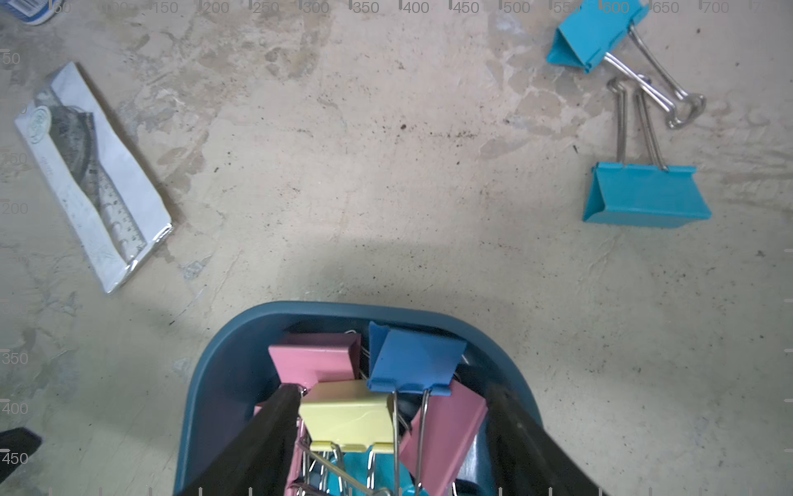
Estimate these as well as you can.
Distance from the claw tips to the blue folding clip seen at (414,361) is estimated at 5.5 cm.
